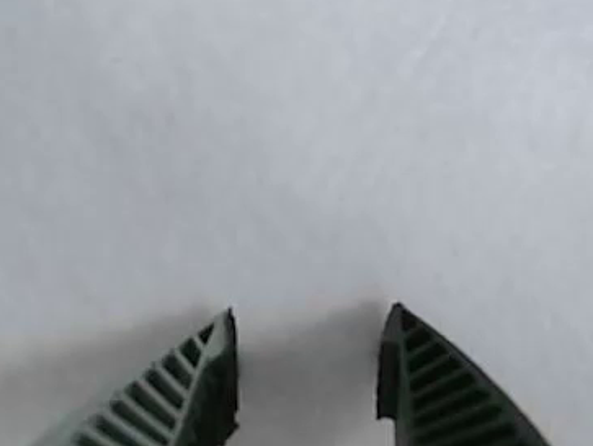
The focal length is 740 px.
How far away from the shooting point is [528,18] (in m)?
0.14

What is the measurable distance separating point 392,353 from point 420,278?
0.02m

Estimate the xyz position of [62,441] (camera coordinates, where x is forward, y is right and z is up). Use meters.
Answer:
(0.093, -0.029, -0.027)

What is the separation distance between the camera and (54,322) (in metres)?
0.13

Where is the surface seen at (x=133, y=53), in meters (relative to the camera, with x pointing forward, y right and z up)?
(0.131, -0.029, 0.030)

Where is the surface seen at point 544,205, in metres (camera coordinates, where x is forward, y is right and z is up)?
(0.141, 0.047, 0.003)

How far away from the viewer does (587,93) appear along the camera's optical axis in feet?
0.46

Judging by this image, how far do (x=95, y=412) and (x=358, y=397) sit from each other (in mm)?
53

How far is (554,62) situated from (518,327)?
0.167 ft

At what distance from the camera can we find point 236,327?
130mm

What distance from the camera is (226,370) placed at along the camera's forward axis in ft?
0.38

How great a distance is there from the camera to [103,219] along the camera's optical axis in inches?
5.07

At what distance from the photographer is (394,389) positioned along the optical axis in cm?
11.6

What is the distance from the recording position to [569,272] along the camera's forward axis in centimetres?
13.9

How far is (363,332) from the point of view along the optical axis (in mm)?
136
